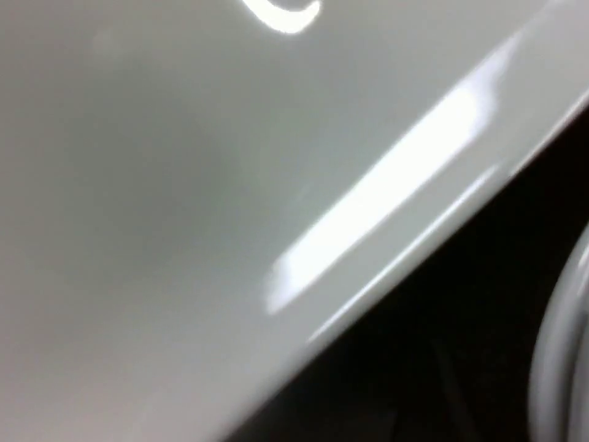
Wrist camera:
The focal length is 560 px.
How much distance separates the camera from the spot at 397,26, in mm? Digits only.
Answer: 95
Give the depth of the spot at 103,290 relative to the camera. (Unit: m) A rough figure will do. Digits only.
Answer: 0.10
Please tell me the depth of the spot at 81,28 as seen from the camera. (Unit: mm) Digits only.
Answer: 91
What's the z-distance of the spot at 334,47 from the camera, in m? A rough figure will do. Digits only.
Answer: 0.10
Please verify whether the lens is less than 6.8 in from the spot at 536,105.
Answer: yes
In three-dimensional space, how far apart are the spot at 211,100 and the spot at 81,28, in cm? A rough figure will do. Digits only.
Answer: 2
